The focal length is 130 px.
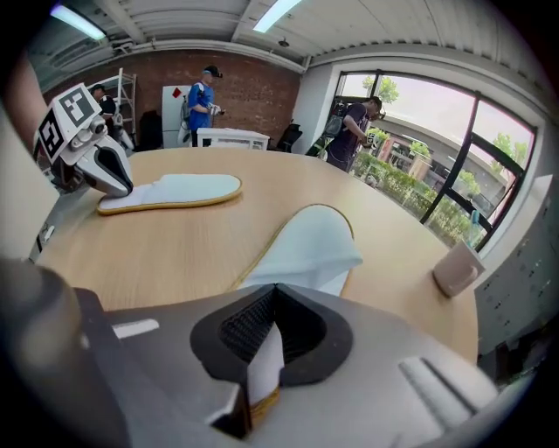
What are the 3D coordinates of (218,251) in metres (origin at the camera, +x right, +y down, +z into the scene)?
(-0.066, 0.035, 0.135)

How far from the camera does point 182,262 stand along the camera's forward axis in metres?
0.113

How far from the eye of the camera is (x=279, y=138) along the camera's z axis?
3260mm

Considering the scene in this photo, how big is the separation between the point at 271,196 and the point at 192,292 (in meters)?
0.206

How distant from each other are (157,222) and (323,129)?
328.6cm

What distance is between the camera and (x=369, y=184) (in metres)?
1.859

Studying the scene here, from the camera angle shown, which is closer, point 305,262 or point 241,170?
point 305,262

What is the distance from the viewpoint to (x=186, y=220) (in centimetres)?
15.8

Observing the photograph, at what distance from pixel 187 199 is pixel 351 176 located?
0.700 m

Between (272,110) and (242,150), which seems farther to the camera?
(272,110)

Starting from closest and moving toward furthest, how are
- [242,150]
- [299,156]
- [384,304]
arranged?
[384,304], [242,150], [299,156]

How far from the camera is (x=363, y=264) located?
0.161m

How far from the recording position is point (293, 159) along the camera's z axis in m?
0.590

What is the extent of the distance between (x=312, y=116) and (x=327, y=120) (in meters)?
0.336

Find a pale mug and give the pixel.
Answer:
[457, 268]

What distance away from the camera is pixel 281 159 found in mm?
542

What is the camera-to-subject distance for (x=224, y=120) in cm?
247.2

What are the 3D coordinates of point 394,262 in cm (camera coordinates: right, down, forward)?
(19.4, 7.3, 17.3)
